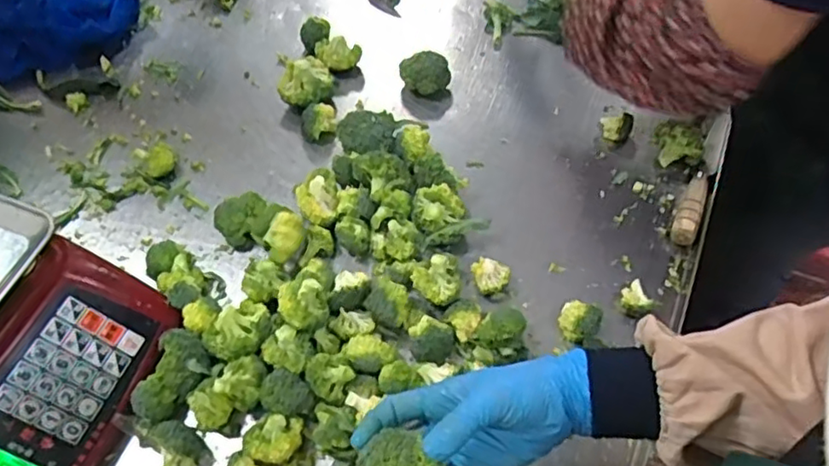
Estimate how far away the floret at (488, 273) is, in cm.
65.5
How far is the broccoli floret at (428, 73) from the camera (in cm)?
80.4
